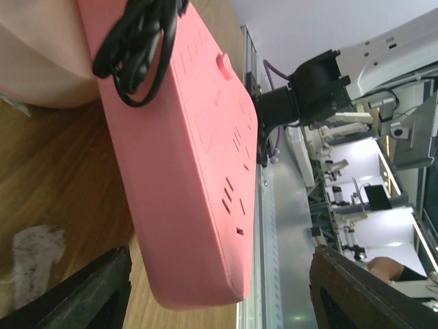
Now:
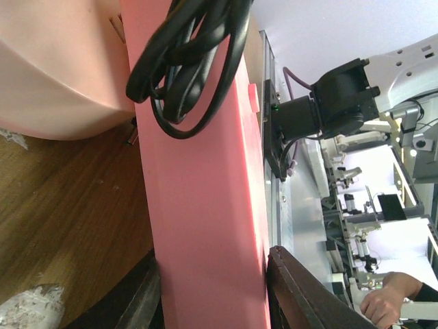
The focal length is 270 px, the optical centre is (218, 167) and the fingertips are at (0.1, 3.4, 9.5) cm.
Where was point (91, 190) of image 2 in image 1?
[84, 155]
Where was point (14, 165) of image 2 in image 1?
[20, 129]
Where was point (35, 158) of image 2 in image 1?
[37, 125]
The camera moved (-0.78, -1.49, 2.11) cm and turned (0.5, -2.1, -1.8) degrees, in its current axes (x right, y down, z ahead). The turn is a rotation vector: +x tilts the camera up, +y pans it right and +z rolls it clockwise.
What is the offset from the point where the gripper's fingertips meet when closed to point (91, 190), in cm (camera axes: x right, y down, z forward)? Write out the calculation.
In image 1: (84, 155)
Lens distortion: small
Without the rotation = (84, 155) rotated by (-0.5, 2.1, 1.8) degrees = (97, 154)
Disparity in y = 154 - 190 = -36 px
Pixels from centre = 154 - 167 = -13 px
Depth = (focal length * move down - pixels from centre * move ahead) / disparity = (270 * (-1.49) - (-13) * 2.11) / (-36) = (-402.3 - (-27.43)) / (-36) = -374.87 / (-36) = 10.4 cm
Right of the camera = (x - centre x) * depth / focal length = (91 - 218) * 10.4 / 270 = -4.9 cm
Down from the camera = (y - centre y) * depth / focal length = (190 - 167) * 10.4 / 270 = 0.9 cm
Offset = (right, down, depth) - fingertips = (-4.9, 0.9, 10.4) - (0.1, 3.4, 9.5) = (-5.0, -2.5, 0.9) cm
Would the fingertips close on that exact spot? no
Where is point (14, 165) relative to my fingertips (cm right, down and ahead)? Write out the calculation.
In image 1: (20, 129)
Lens distortion: small
Without the rotation = (20, 129) rotated by (-0.5, 2.1, 1.8) degrees = (36, 126)
Disparity in y = 126 - 165 = -39 px
Pixels from centre = 126 - 167 = -41 px
Depth = (focal length * move down - pixels from centre * move ahead) / disparity = (270 * (-1.49) - (-41) * 2.11) / (-39) = (-402.3 - (-86.51)) / (-39) = -315.79 / (-39) = 8.1 cm
Right of the camera = (x - centre x) * depth / focal length = (14 - 218) * 8.1 / 270 = -6.1 cm
Down from the camera = (y - centre y) * depth / focal length = (165 - 167) * 8.1 / 270 = -0.1 cm
Offset = (right, down, depth) - fingertips = (-6.1, -0.1, 8.1) - (0.1, 3.4, 9.5) = (-6.2, -3.5, -1.4) cm
Would the fingertips close on that exact spot? no
